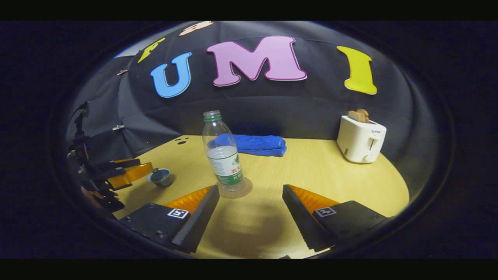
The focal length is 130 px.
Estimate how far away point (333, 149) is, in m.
0.434
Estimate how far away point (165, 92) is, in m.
0.583
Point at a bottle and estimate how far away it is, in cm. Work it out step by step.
Pixel: (224, 157)
Edge pixels: (206, 156), (237, 147)
Apparent span = √((237 - 206)² + (156 - 147)²) = 32 px
Actual span ≈ 6.5 cm
Distance = focal length × actual span / apparent span = 130 × 6.5 / 32 = 26.4 cm
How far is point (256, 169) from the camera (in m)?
0.390
